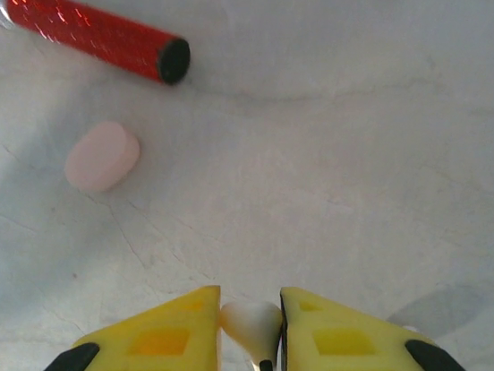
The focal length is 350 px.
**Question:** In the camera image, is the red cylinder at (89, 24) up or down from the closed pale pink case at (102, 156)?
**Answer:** up

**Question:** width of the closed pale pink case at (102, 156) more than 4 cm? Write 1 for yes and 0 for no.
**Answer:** 1

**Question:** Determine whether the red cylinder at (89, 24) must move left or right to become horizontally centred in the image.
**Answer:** right

